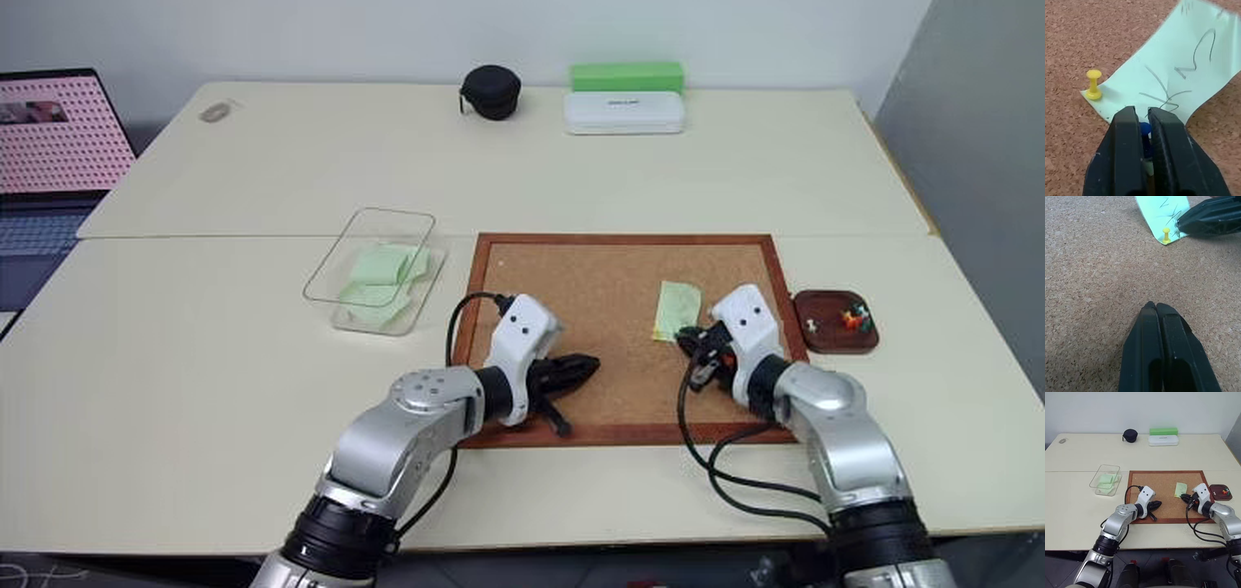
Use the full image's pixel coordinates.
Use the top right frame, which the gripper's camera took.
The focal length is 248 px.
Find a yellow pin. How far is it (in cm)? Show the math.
Position in the image: (1093, 83)
Opposite edges: (1094, 69), (1094, 100)
Size in the image = 100 − 69 = 31 px
True size ≈ 1.4 cm
Depth = focal length × true size ÷ size in the image = 248 × 1.4 ÷ 31 = 11.2 cm
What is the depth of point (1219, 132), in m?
0.107
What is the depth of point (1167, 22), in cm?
13.0
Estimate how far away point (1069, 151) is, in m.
0.100
